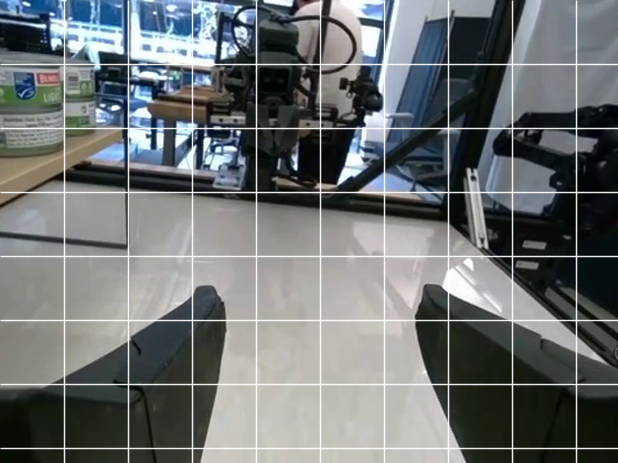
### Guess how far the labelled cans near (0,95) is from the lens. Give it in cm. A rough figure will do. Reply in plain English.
The estimated depth of the labelled cans near (0,95) from the camera is 40 cm.

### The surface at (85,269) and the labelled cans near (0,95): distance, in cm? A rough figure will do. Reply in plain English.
The segment joining the surface at (85,269) and the labelled cans near (0,95) has a length of 20 cm.

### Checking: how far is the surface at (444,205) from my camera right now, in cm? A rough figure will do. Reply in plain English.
The distance between the lens and the surface at (444,205) is 74 cm.

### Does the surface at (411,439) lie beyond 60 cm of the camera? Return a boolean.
False

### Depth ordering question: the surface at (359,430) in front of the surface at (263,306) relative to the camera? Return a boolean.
True

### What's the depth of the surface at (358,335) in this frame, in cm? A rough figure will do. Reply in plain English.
Looking through the camera, the surface at (358,335) is about 38 cm away.

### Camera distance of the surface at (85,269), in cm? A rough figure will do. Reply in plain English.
From where the picture was taken, the surface at (85,269) is about 39 cm away.

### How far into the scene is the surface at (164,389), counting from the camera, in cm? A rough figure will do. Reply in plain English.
The scene depth at the surface at (164,389) is 6 cm.

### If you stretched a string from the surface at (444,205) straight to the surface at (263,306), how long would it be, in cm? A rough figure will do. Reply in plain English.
distance from the surface at (444,205) to the surface at (263,306) is roughly 46 cm

